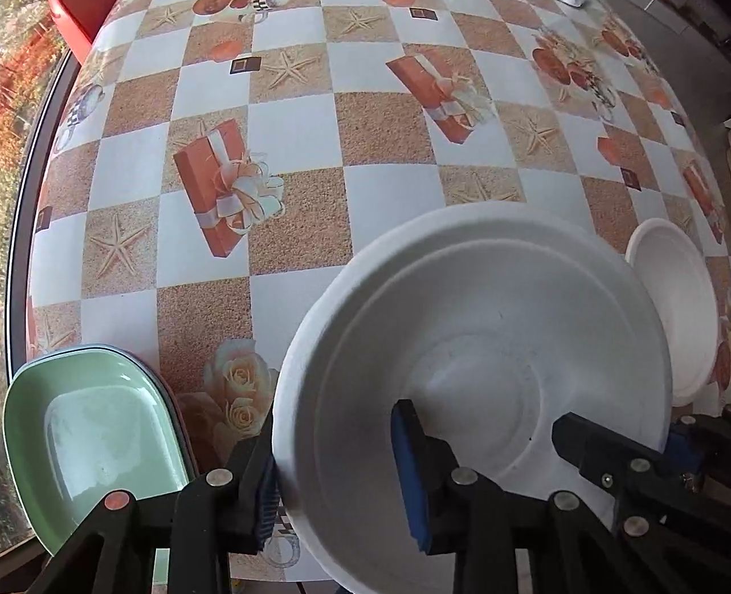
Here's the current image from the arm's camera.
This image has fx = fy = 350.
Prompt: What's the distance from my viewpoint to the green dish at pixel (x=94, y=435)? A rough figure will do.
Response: 16 centimetres from the camera.

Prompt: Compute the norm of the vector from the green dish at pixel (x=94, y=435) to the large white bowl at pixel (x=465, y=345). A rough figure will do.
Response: Roughly 22 centimetres in a straight line.

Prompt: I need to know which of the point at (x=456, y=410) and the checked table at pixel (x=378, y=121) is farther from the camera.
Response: My answer is the checked table at pixel (x=378, y=121).

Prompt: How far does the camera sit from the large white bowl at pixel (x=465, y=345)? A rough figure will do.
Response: Maybe 13 centimetres.

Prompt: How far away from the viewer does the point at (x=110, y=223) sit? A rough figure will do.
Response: It's 19 centimetres away.

